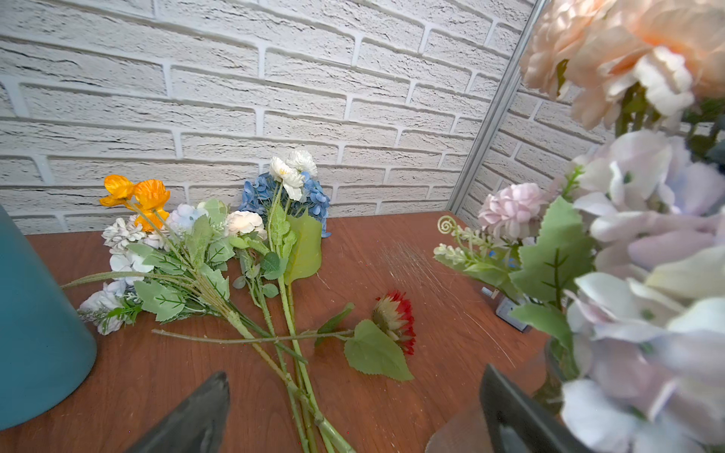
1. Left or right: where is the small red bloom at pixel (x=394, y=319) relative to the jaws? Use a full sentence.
With respect to the fingers, the small red bloom at pixel (x=394, y=319) is located on the right.
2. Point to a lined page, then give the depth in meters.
The camera can't see the lined page from here.
